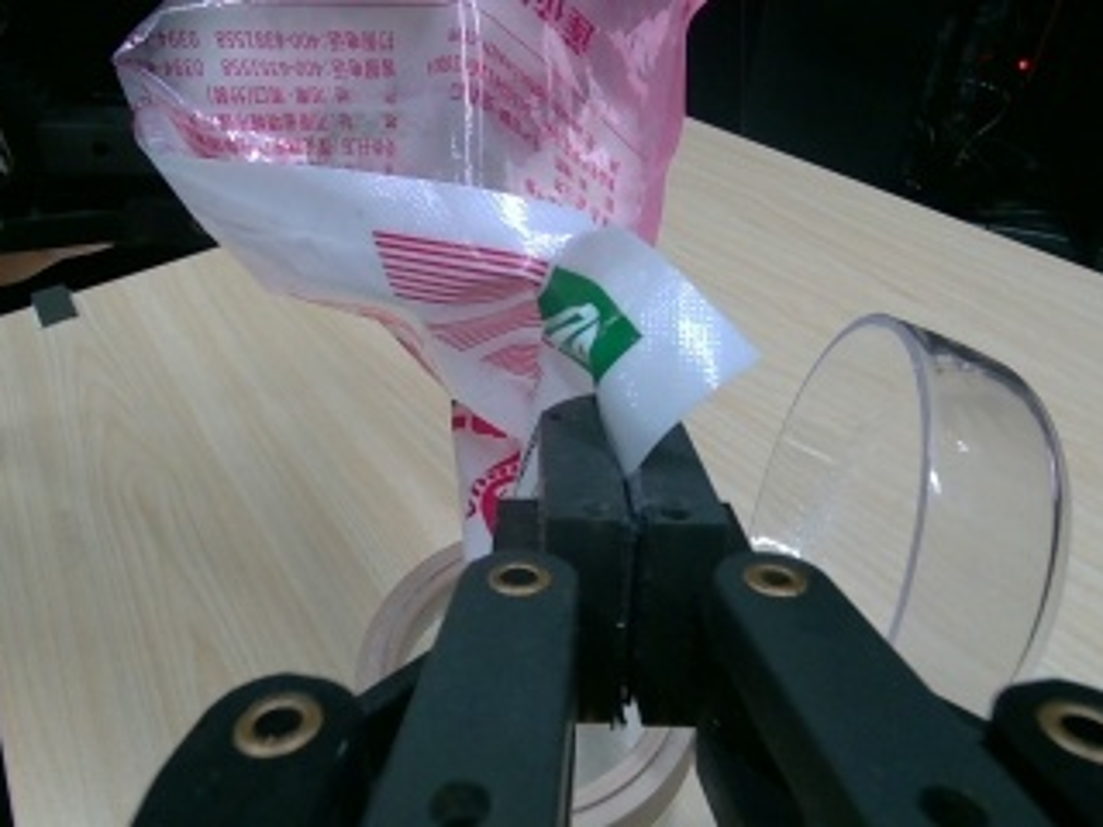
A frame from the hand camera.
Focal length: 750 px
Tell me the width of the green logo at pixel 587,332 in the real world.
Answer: 1.4 cm
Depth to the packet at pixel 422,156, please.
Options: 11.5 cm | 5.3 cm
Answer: 11.5 cm
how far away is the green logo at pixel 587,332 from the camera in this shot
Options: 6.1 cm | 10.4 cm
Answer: 10.4 cm
